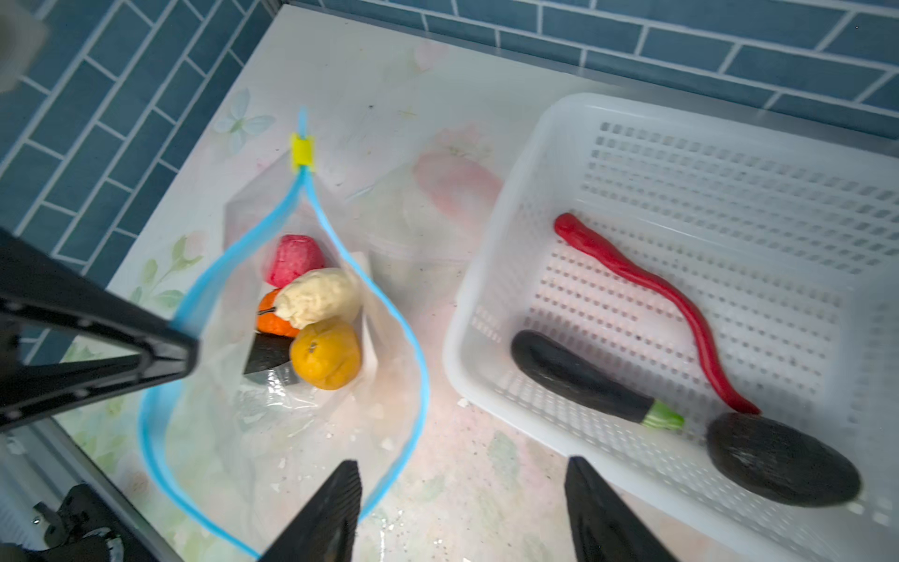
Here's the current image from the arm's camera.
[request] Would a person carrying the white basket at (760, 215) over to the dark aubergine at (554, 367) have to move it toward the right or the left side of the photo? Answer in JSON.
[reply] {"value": "left"}
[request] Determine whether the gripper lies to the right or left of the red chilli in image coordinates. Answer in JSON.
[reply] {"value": "left"}
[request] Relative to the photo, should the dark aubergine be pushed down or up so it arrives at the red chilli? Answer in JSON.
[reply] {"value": "up"}
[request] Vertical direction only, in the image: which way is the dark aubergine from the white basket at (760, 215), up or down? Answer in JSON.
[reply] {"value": "down"}
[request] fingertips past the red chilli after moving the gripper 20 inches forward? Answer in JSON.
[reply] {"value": true}
